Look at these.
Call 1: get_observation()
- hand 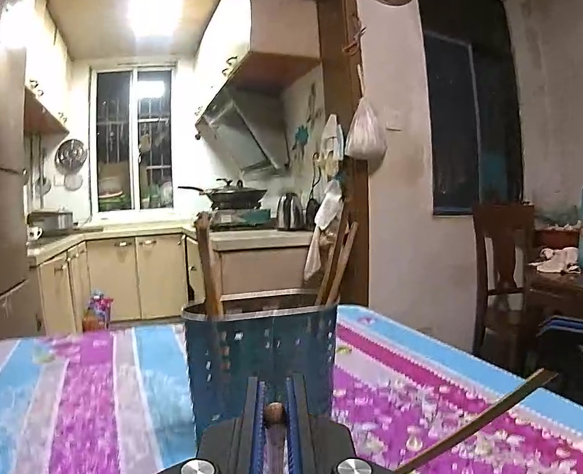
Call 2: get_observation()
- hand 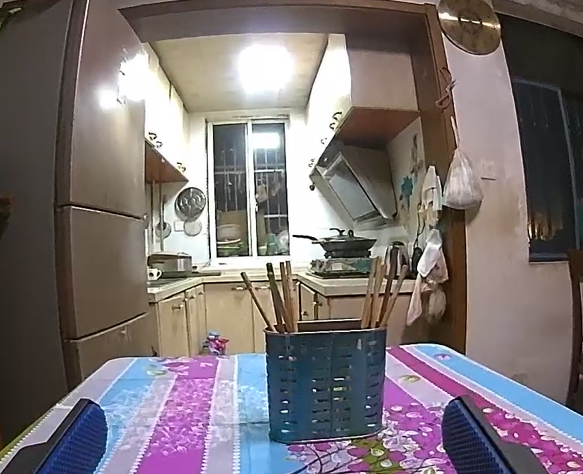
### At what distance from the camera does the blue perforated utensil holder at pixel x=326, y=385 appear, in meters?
Its depth is about 0.47m.

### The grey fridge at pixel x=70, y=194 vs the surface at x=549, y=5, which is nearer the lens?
The grey fridge at pixel x=70, y=194 is in front.

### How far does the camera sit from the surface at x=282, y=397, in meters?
I'd estimate 0.47m.

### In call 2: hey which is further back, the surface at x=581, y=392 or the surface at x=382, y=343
Farther: the surface at x=581, y=392

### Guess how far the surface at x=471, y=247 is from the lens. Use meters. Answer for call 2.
It's about 1.71m away.

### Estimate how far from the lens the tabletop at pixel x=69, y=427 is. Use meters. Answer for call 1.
0.38m.

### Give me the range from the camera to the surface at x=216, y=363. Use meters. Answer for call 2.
Somewhere near 0.85m.

